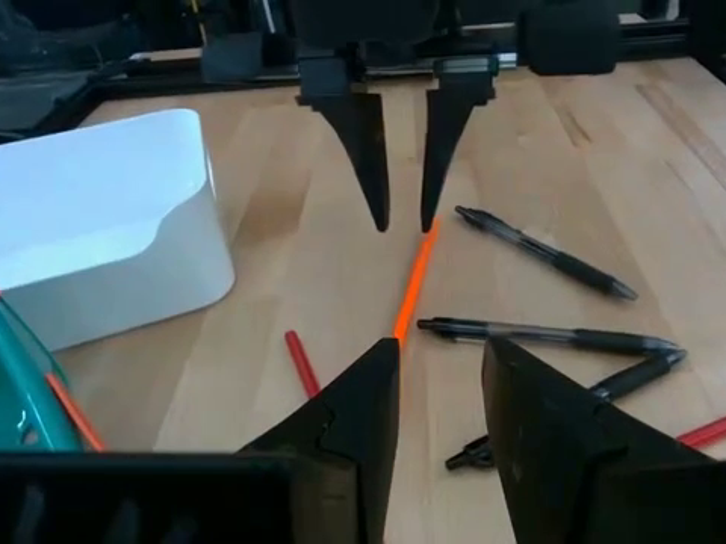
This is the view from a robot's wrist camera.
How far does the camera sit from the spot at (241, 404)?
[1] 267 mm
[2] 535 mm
[1] 267 mm
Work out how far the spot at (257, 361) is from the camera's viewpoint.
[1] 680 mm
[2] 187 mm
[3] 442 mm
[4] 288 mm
[4] 288 mm
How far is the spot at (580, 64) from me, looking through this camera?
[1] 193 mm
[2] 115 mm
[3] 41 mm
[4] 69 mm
[1] 193 mm
